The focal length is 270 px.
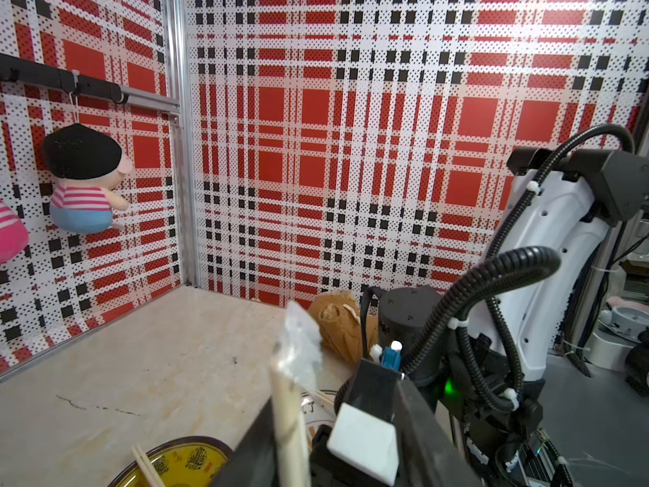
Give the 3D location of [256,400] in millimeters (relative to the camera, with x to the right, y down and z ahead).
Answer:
(-109, 239, 455)

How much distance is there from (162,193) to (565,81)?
941 mm

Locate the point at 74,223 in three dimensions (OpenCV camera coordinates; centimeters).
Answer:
(-42.5, -3.2, 49.7)

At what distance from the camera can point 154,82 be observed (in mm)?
670

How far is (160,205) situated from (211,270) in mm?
220

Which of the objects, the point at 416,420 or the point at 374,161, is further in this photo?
the point at 374,161

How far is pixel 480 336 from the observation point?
27.2 cm

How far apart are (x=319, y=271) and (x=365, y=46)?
512 mm

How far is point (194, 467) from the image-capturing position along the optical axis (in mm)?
354

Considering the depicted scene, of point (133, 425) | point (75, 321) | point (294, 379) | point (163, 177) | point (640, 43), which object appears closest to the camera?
point (294, 379)

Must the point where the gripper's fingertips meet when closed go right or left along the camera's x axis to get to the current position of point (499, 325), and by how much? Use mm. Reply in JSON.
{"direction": "right", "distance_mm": 169}

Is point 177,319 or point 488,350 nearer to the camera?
point 488,350

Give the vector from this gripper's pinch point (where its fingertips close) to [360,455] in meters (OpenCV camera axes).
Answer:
(0.011, 0.045, 0.035)

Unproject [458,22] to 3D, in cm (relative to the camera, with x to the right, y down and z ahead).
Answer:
(26.9, -41.5, 52.7)

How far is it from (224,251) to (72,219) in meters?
0.363

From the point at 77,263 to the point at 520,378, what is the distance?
787 mm

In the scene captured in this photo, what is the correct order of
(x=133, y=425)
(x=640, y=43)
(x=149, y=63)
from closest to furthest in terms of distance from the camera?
(x=133, y=425)
(x=640, y=43)
(x=149, y=63)

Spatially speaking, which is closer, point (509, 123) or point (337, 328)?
point (337, 328)

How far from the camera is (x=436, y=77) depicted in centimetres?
56.0

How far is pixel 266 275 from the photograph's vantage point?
31.66 inches

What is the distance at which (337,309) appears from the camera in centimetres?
50.8

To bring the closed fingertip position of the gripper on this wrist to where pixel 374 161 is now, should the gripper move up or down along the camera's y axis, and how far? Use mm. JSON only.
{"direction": "up", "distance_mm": 231}

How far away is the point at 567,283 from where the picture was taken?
300 mm

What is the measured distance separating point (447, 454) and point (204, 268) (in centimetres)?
89.0

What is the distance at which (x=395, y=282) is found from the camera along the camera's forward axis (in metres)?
0.698

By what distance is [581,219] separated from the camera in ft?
0.905

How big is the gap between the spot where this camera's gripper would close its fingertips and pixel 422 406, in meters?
0.030
